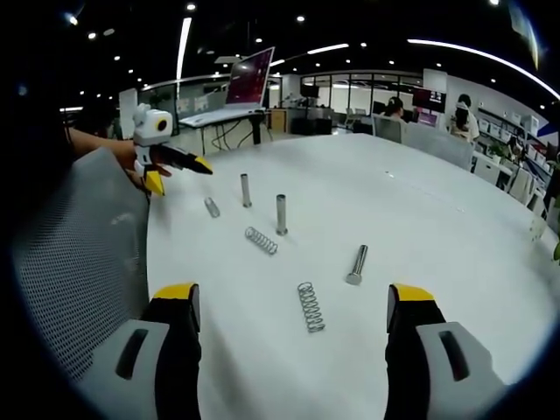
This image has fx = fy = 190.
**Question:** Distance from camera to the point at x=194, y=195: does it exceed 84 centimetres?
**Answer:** Nope.

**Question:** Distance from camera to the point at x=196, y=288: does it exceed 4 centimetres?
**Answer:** Yep.

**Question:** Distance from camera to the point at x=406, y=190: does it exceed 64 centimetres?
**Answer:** Nope.

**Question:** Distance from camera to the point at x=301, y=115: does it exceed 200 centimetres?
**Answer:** Yep.

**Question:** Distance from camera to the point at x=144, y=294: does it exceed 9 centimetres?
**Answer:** Yep.

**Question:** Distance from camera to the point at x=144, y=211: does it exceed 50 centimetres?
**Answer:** Nope.

